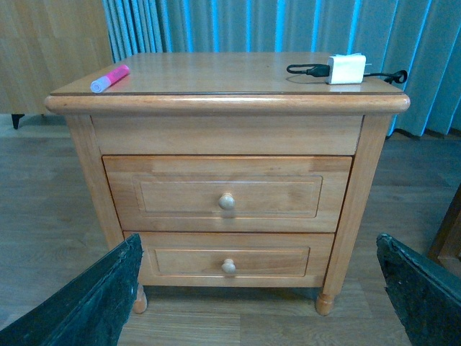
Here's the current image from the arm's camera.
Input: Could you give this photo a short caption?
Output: Wooden furniture between gripper fingers
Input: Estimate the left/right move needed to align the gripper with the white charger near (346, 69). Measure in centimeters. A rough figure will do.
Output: 15 to the right
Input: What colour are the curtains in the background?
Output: The curtains are blue.
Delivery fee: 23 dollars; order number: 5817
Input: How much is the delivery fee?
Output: The delivery fee is 23 dollars.
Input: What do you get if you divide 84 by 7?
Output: Dividing 84 by 7 gives 12.
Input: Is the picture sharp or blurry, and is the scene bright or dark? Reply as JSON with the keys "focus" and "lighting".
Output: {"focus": "sharp", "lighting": "bright"}
